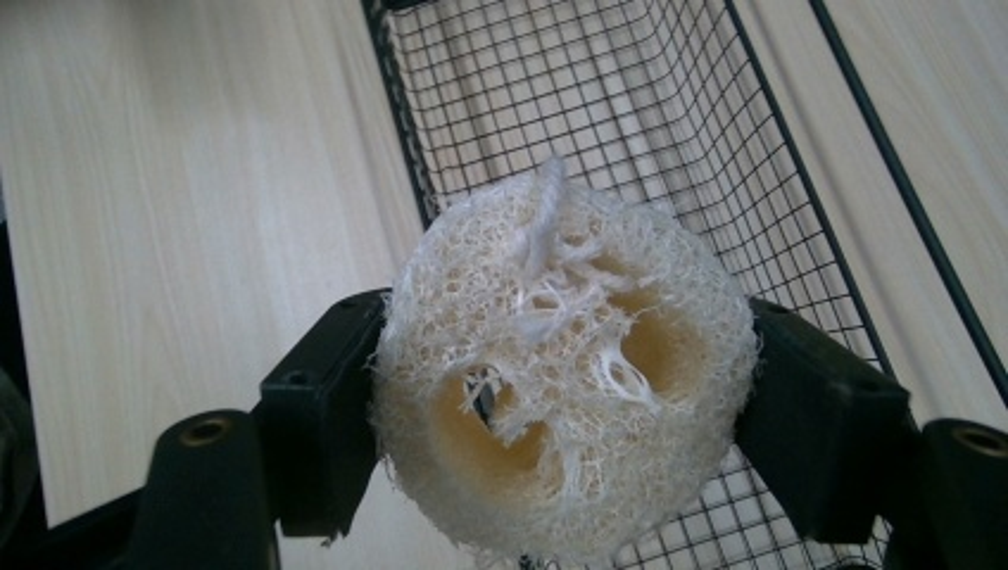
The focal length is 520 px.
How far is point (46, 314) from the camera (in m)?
0.283
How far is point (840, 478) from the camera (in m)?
0.065
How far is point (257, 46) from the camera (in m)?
0.308
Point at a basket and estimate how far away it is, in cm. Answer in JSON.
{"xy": [614, 84], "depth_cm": 29.2}
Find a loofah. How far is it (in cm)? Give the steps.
Position in the image: (569, 309)
Opposite edges: (393, 293), (720, 457)
Apparent size = √((720 − 393)² + (457 − 293)²) = 366 px
Real size ≈ 5.0 cm
Distance from the camera = focal length × real size ÷ apparent size = 520 × 5.0 ÷ 366 = 7.1 cm
